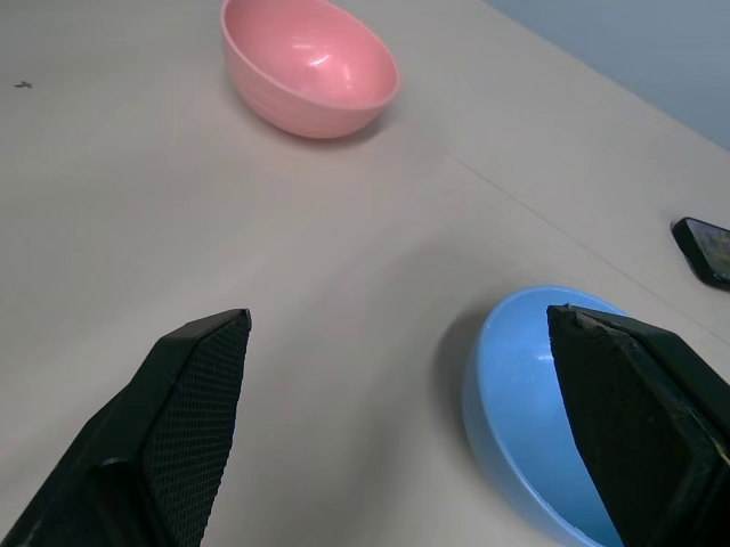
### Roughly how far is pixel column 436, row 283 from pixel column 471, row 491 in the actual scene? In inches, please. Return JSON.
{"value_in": 5}

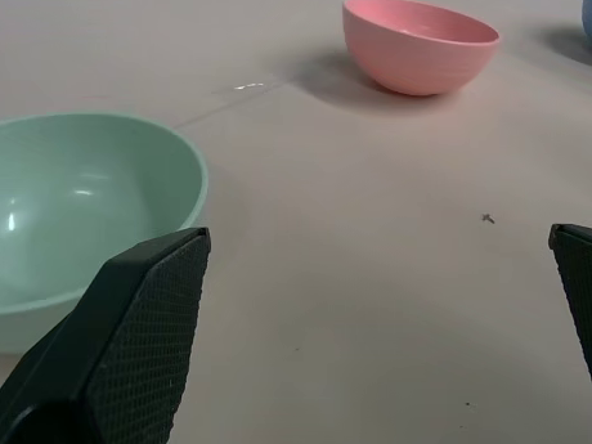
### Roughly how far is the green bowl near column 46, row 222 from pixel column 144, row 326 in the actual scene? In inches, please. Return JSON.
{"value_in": 9}

